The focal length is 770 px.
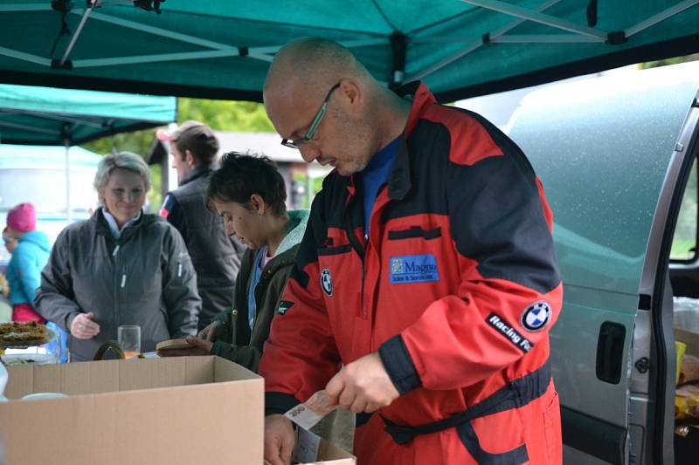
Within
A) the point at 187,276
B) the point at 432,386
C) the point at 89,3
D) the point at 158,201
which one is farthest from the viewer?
the point at 158,201

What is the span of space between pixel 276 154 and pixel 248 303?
15.2 metres

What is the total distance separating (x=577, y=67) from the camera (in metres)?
2.95

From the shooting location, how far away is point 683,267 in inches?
210

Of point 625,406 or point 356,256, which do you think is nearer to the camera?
point 356,256

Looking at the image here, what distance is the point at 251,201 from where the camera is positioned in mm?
3029

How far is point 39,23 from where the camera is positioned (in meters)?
3.06

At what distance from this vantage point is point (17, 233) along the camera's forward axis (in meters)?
6.96

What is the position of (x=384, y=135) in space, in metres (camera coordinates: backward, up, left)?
(-2.00, 0.25, -0.09)

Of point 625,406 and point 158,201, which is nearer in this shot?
point 625,406

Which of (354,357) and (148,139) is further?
(148,139)

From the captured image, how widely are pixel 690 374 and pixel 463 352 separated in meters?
2.32

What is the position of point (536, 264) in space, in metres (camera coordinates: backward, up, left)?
(-1.64, -0.07, -0.40)

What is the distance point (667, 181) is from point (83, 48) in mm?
2432

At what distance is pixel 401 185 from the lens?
5.97ft

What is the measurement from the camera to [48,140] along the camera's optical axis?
9094mm

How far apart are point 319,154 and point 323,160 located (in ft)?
0.06

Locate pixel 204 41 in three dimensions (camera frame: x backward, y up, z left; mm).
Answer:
(-3354, 828, 626)

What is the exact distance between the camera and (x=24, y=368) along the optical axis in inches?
61.2

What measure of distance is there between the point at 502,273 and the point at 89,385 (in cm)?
89

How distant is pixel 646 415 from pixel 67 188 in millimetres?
7816

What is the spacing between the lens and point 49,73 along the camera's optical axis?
132 inches

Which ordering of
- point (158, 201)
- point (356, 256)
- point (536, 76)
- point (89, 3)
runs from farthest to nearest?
point (158, 201)
point (536, 76)
point (89, 3)
point (356, 256)
